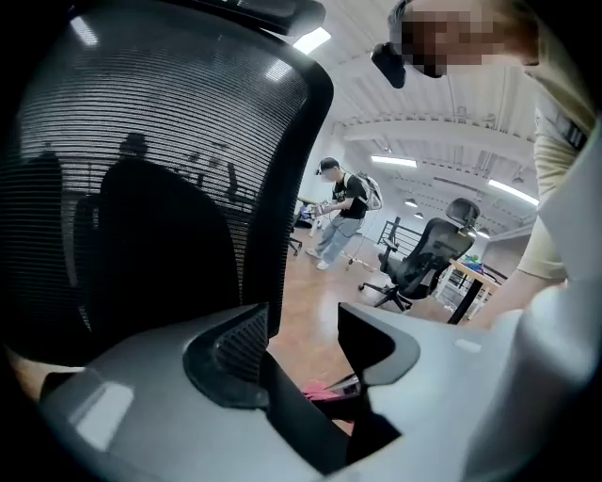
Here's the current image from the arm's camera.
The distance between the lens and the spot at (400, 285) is 1.00 m.
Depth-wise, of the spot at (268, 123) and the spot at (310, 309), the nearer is the spot at (268, 123).
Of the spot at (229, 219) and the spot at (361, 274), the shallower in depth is the spot at (229, 219).
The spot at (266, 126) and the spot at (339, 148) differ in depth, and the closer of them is the spot at (266, 126).
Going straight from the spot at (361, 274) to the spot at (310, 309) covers 1.28 m.
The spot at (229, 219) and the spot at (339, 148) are 4.13 m apart.
